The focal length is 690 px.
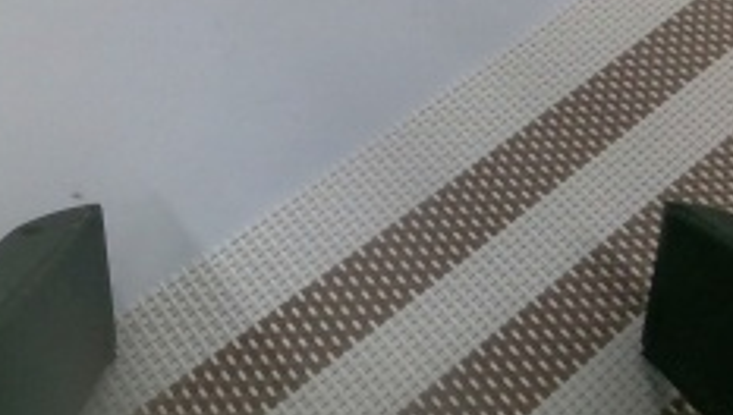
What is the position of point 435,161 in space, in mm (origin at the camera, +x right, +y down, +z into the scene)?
(12, -8, 119)

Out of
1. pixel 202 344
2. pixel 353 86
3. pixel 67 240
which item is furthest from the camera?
pixel 353 86

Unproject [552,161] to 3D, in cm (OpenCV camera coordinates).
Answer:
(3.2, -0.8, 12.0)

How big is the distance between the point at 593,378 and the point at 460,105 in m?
0.051

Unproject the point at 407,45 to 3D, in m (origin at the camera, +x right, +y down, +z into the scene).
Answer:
(0.007, -0.030, 0.129)

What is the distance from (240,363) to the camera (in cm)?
10.2

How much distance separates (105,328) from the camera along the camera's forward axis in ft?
0.293

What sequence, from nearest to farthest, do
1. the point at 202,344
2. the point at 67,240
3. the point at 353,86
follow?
the point at 67,240, the point at 202,344, the point at 353,86

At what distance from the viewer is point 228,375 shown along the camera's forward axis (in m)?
0.102

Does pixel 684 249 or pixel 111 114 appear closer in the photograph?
pixel 684 249

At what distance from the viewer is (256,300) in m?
0.106

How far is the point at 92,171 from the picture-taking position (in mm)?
114

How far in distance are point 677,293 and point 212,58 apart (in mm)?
86

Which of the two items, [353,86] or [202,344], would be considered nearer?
[202,344]

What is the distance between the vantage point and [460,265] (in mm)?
111

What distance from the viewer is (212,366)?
4.01 inches

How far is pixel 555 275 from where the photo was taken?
0.111m

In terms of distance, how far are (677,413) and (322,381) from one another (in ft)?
0.156

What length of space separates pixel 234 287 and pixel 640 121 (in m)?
0.076

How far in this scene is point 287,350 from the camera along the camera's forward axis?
0.339 ft

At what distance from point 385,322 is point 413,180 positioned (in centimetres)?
2.5

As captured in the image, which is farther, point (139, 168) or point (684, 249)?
point (139, 168)

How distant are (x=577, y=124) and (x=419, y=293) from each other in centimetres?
4.3
